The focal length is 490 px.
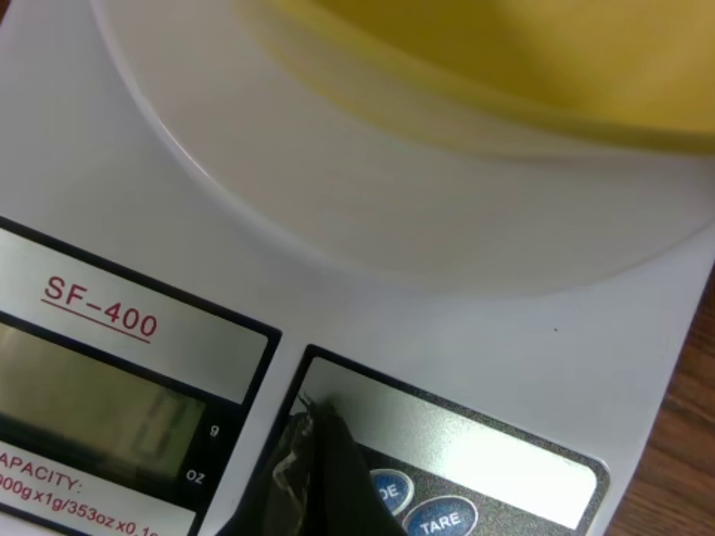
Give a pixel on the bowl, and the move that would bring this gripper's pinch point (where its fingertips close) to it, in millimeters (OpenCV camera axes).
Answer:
[522, 67], offset (35, -68, -11)

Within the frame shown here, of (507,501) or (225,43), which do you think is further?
(507,501)

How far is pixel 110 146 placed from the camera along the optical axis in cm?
8.9

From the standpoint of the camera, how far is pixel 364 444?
0.097 m

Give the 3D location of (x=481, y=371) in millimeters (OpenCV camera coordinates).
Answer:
(25, 21, 98)

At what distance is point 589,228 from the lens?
0.087 m

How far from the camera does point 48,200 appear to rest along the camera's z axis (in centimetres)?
8.8

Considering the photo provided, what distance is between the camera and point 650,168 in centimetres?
8.7

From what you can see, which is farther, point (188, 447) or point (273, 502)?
point (188, 447)

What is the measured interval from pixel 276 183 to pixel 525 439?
7.1 centimetres

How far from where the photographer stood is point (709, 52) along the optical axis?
87 millimetres

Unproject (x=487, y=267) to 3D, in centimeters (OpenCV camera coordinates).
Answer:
(2.3, 0.0, 8.6)

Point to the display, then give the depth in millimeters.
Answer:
(73, 378), 91 millimeters

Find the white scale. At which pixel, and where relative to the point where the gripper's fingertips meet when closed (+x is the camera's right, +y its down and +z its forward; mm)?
[27, 164], offset (-56, -54, -7)

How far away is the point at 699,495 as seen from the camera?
129mm

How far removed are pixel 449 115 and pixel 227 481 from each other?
0.081 m

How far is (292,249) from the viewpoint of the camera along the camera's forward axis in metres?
0.086

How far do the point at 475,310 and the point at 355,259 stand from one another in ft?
0.095

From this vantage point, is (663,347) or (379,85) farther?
(663,347)

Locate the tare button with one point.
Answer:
(440, 523)
